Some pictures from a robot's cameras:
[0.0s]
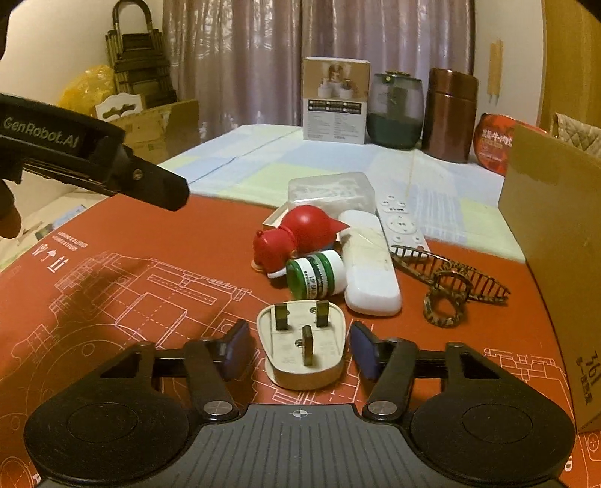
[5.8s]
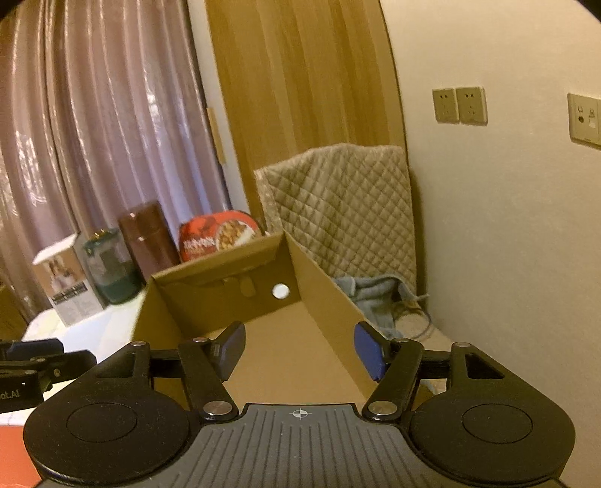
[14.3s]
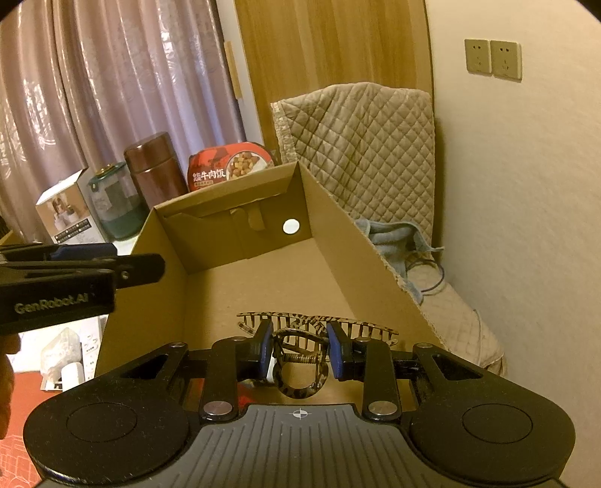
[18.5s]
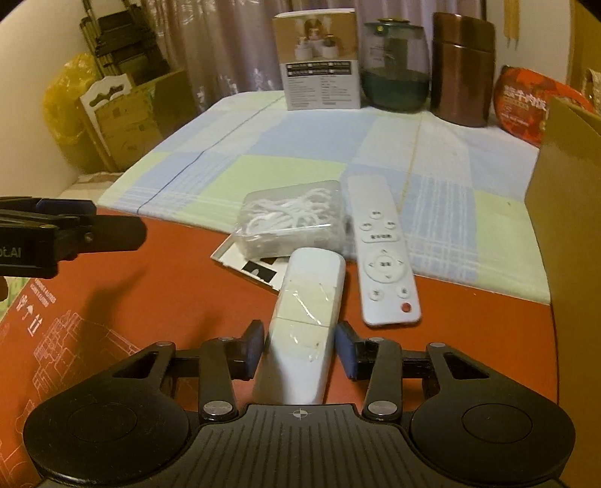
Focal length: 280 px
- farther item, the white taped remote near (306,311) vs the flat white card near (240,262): flat white card
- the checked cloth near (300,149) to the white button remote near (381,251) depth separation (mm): 142
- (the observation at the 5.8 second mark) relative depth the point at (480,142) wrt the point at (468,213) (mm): -116
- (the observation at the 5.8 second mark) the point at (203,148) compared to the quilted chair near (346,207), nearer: quilted chair near (346,207)
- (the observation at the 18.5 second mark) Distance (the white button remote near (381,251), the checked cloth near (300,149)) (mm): 203
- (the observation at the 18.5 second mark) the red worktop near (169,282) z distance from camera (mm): 221
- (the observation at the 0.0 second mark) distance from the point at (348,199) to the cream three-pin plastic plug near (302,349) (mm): 167
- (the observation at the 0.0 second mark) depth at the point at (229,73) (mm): 1325
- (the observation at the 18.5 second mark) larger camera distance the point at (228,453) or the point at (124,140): point at (124,140)
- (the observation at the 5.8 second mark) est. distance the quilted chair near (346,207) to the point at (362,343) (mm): 608
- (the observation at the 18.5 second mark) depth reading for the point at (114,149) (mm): 999
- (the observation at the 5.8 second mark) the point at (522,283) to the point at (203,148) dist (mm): 1398
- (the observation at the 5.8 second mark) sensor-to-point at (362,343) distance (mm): 113
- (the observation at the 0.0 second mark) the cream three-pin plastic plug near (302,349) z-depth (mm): 134
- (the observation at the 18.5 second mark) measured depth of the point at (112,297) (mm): 216
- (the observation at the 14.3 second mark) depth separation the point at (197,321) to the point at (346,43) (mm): 169
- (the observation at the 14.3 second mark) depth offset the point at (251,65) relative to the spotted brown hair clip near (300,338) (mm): 369
